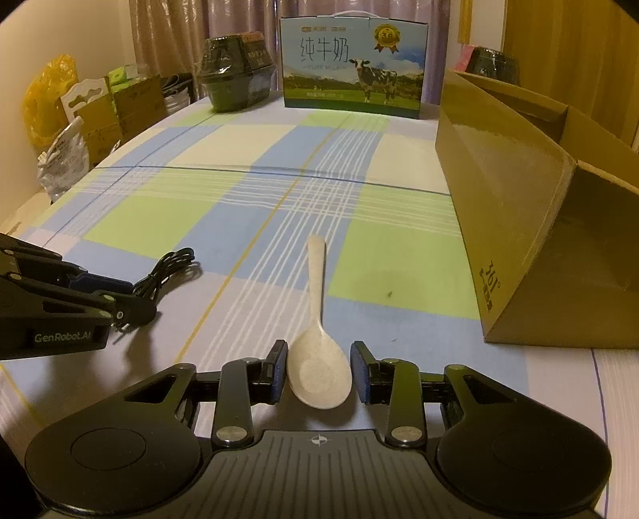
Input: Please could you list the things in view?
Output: I can see a wooden spoon, a cardboard box, a milk box, a dark lidded container, a bundled black cable, a plaid tablecloth, bags and black gripper parts.
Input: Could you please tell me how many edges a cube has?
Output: A cube has twelve edges.
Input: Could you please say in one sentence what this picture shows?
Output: A robot gripper is positioned in front of a wooden spoon lying on a table with a checked cloth, with boxes and other items around it.
Input: distance from camera to the surface at (247,268)?
Output: The picture puts the surface at (247,268) at a depth of 22.6 centimetres.
Input: Please report the distance between the lens and the spoon near (320,359).
Output: The distance from the camera to the spoon near (320,359) is 14.2 centimetres.
Input: Give the depth of the surface at (412,288) relative to the camera.
Output: The surface at (412,288) appears at a camera distance of 21.0 centimetres.
Input: Pick the nearer of the surface at (255,46) and the box near (519,224).
Output: Of the box near (519,224) and the surface at (255,46), the one nearer the lens is the box near (519,224).
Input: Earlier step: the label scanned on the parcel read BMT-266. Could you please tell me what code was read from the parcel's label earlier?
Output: BMT-266
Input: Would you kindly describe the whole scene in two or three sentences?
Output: A table covered with a pastel plaid cloth holds a pale wooden spoon in the middle, just beyond a black gripper. A brown cardboard box stands on the right, and a milk carton box with cows on it sits at the far end beside a dark lidded container. On the left there is a bundled black cable and part of another black device, with more bags and boxes in the background.
